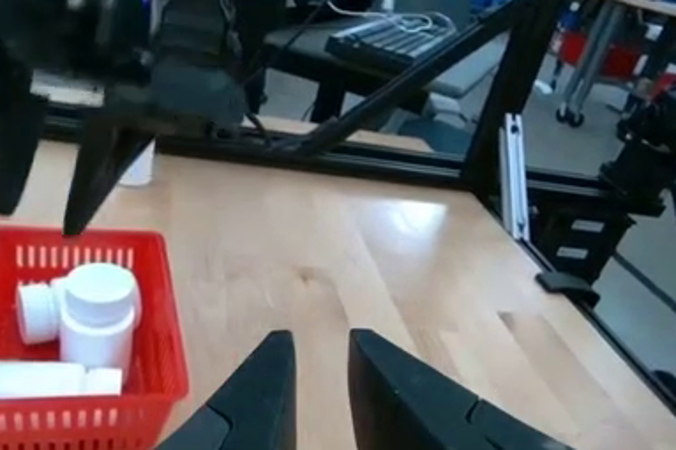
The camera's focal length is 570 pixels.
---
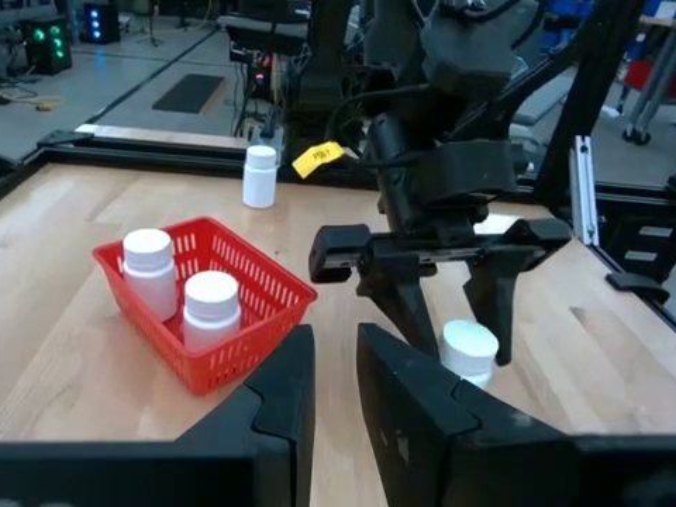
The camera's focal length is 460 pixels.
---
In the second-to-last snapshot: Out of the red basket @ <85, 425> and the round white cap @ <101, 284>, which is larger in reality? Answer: the red basket
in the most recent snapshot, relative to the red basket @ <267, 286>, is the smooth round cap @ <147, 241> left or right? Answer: left
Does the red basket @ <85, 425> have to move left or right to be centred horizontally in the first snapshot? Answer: right
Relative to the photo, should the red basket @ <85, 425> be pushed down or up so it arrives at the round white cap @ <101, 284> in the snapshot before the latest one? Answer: up
